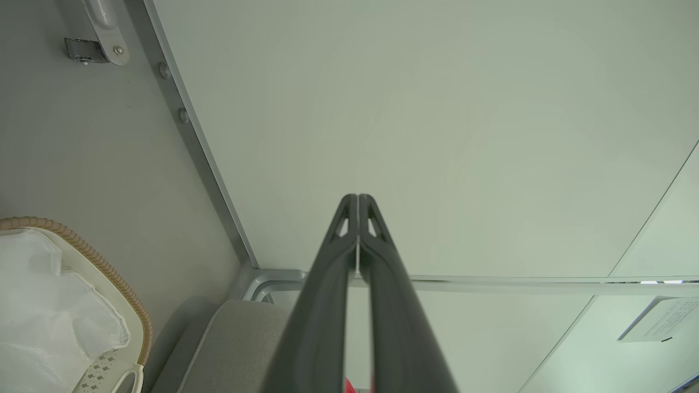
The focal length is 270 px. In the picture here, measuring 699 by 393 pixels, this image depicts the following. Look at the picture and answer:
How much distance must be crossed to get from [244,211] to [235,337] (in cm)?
33.6

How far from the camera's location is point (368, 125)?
0.59 m

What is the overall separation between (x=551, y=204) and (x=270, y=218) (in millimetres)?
737

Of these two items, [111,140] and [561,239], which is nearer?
[111,140]

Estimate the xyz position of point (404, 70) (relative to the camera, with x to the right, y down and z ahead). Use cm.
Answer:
(10.2, -22.4, 51.5)

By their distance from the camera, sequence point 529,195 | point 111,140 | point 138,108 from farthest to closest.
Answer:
point 529,195
point 138,108
point 111,140

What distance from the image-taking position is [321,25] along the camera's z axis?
19.23 inches

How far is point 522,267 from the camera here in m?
0.76

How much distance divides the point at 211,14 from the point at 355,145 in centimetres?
38.3

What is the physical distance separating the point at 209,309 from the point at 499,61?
37.60 inches

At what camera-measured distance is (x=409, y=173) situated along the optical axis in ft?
2.11

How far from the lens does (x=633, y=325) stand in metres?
0.85

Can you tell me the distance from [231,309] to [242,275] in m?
0.35

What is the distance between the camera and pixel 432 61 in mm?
495

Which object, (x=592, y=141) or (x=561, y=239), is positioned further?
(x=561, y=239)

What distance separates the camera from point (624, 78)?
0.46 metres

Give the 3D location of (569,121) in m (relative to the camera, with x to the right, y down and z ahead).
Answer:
(0.428, -0.126, 0.513)

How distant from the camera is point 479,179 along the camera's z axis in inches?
24.43

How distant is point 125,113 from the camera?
51.9 cm

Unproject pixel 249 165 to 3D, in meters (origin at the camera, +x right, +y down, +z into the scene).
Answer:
(-0.265, -0.054, 0.683)

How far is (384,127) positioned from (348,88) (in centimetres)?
11.5

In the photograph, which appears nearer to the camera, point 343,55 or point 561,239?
point 343,55

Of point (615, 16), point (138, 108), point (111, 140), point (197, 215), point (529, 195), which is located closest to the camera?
point (615, 16)
